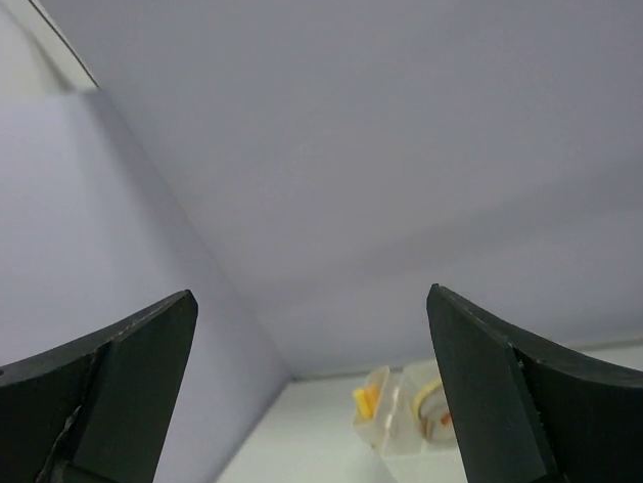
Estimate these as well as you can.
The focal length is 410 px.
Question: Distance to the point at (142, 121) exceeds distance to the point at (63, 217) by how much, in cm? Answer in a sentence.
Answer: In this image, the point at (142, 121) is behind the point at (63, 217) by roughly 17.3 centimeters.

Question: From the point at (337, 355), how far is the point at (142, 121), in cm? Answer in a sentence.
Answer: Taking depth into account, the point at (337, 355) and the point at (142, 121) are 77.5 centimeters apart.

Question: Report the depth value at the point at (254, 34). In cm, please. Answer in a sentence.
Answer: From the lens, the point at (254, 34) is about 74.8 centimeters away.

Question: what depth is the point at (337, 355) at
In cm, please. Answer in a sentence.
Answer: The range from the camera to the point at (337, 355) is 106.1 centimeters.

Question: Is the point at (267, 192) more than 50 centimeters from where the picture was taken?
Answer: Yes.

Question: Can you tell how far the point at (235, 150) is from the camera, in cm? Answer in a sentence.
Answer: Along the camera's viewing axis, the point at (235, 150) is 90.4 centimeters out.

